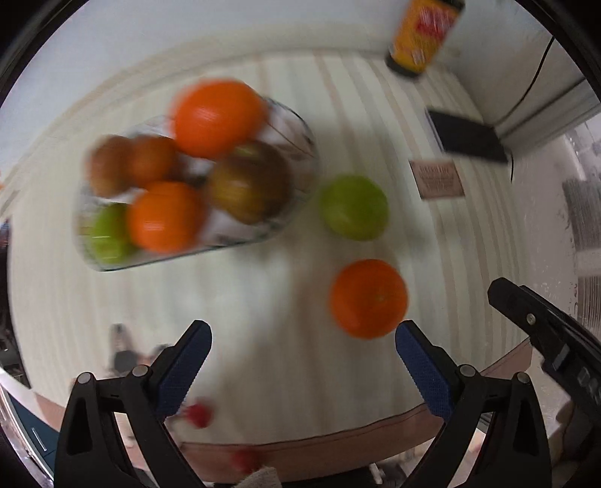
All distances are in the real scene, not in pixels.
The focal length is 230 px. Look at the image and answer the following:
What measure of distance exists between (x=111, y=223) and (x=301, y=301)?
18.2 centimetres

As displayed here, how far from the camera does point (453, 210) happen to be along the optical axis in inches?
8.73

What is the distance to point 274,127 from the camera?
19.6cm

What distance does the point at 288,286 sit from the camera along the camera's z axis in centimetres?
20.2

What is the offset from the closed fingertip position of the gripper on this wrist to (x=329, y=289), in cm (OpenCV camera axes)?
(2.5, -0.4, 7.3)

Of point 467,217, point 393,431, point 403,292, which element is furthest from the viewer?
point 467,217

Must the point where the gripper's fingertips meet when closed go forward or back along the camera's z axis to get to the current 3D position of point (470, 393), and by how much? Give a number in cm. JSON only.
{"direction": "back", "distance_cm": 8.4}

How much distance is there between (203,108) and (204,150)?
34mm

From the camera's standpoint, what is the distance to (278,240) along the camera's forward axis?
0.206 metres

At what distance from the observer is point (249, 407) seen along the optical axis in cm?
18.6

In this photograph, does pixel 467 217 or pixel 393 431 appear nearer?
pixel 393 431

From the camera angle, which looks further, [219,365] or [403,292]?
[219,365]

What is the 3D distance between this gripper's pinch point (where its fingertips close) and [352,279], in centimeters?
5.6

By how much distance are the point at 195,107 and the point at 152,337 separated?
21.4cm

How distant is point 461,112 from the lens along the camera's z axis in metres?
0.245

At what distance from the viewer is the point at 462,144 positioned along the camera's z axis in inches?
8.97

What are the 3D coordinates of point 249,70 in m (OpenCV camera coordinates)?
(-0.070, -0.247, 0.228)

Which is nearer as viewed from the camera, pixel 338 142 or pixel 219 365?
pixel 219 365

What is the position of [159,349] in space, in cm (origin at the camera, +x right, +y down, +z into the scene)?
(-14.5, 9.6, 18.6)

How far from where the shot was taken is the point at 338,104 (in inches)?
8.95

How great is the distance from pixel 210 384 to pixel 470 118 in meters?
0.495

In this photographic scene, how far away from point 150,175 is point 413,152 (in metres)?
0.272

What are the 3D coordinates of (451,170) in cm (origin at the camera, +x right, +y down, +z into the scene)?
(18.5, -10.5, 22.8)

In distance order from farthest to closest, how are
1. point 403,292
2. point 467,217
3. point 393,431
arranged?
point 467,217, point 393,431, point 403,292

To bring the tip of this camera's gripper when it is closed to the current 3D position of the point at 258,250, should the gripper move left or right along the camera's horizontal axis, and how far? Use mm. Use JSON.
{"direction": "left", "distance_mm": 39}

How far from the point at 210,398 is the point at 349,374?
0.463ft

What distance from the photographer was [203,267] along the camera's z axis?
0.199m
